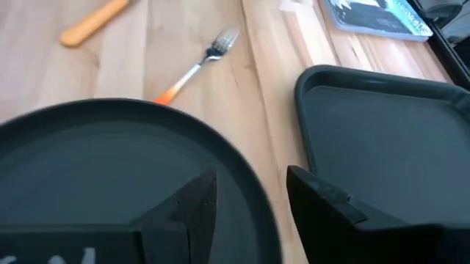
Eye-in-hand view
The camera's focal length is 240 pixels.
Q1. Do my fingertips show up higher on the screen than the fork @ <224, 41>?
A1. No.

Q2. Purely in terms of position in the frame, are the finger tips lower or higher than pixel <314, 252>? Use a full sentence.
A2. In the frame, the finger tips appear higher than pixel <314, 252>.

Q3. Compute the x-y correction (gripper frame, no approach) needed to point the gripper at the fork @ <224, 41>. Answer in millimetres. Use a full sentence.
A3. In the end effector's frame, pointing the fingers straight at the fork @ <224, 41> calls for a shift of 24 millimetres left and 60 millimetres up.

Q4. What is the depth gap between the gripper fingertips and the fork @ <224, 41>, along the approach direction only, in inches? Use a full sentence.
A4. Projected onto the approach axis, the distance from the fingertips to the fork @ <224, 41> comes to 10 inches.

